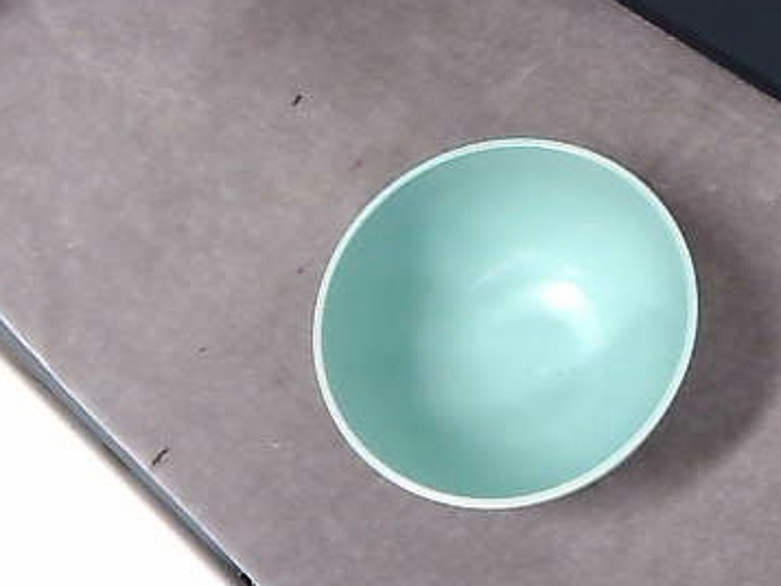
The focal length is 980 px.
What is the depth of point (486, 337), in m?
0.36
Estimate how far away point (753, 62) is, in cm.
35.7
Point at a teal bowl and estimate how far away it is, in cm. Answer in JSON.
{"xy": [504, 322], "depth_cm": 36.2}
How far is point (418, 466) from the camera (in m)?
0.32
